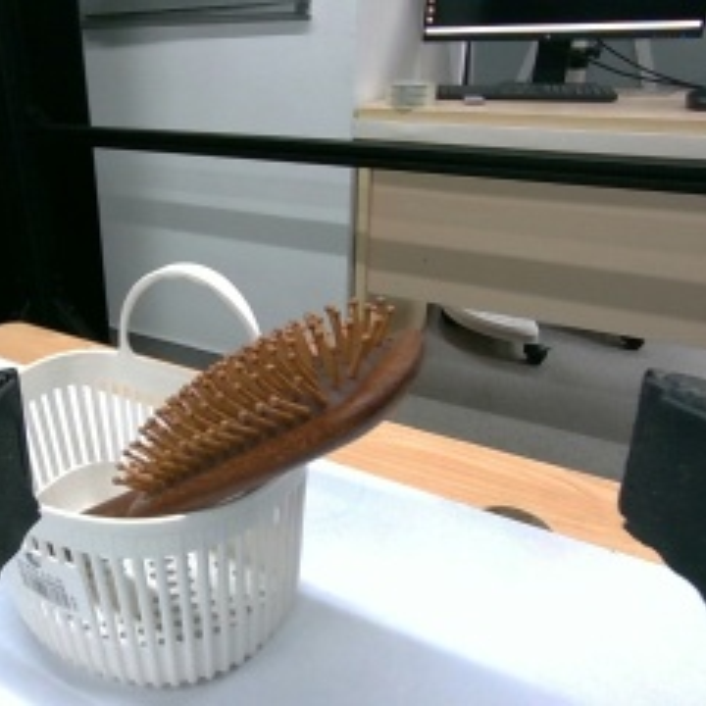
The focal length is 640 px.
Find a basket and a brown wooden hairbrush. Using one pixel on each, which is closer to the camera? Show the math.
Basket: pixel (151, 595), depth ≈ 24.1 cm
Brown wooden hairbrush: pixel (301, 389), depth ≈ 19.7 cm
Compare the depths: 19.7 < 24.1
Answer: brown wooden hairbrush
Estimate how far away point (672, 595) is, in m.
0.314
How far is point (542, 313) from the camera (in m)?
1.348
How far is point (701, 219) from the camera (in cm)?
112.6
